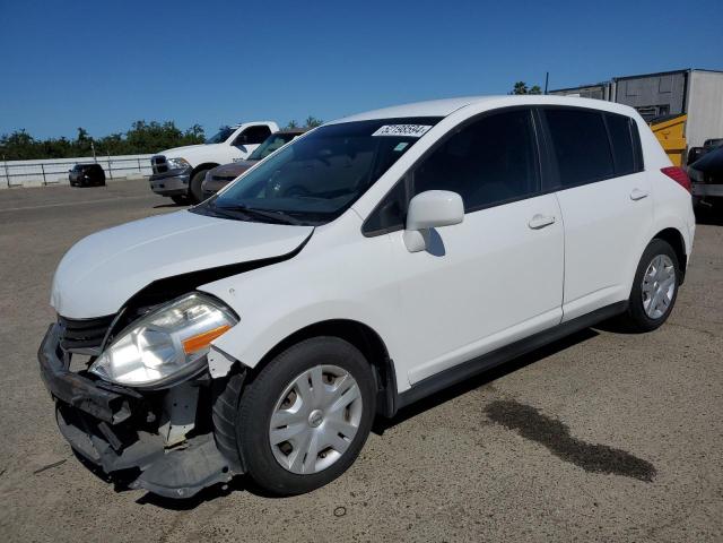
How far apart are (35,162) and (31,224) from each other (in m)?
27.3

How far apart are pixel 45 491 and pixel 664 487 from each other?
2970mm

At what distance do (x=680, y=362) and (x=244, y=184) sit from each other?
127 inches

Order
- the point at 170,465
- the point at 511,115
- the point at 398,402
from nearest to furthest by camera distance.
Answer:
the point at 170,465
the point at 398,402
the point at 511,115

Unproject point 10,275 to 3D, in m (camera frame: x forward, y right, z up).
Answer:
(8.01, -4.73, -0.05)

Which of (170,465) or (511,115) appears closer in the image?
(170,465)

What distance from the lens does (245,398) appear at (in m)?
2.49

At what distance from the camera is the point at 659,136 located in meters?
14.6

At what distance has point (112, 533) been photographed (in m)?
2.61

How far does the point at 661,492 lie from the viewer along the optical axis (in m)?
2.69

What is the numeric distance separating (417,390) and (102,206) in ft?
57.6

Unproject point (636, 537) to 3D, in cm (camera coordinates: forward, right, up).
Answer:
(241, 112, -108)

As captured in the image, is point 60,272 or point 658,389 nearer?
point 60,272

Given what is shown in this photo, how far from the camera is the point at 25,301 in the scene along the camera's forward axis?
654cm

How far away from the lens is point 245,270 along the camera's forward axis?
2.64 meters

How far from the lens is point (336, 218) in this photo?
287 cm

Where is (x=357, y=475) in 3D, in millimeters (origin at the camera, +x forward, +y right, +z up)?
(2941, -20, -1010)

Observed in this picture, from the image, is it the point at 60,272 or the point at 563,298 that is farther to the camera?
the point at 563,298

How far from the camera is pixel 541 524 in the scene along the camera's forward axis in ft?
8.28

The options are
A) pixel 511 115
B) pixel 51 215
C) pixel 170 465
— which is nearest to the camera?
pixel 170 465

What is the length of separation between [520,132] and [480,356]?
1.39 meters

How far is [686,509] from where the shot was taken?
2.56m

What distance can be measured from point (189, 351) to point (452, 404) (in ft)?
6.01
